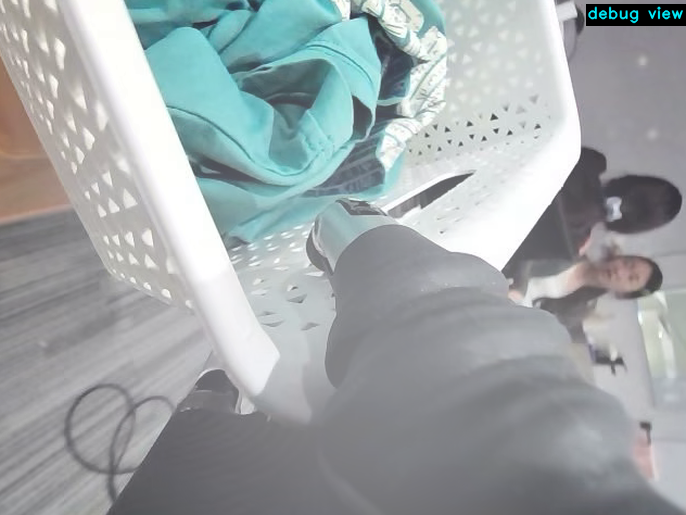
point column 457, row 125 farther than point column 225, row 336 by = 16.3cm
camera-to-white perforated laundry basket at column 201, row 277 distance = 7.2cm
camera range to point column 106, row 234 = 13.7cm
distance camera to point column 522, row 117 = 21.7cm
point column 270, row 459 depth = 6.5cm
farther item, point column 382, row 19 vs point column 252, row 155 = point column 382, row 19
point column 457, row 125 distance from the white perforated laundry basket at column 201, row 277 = 22.4cm
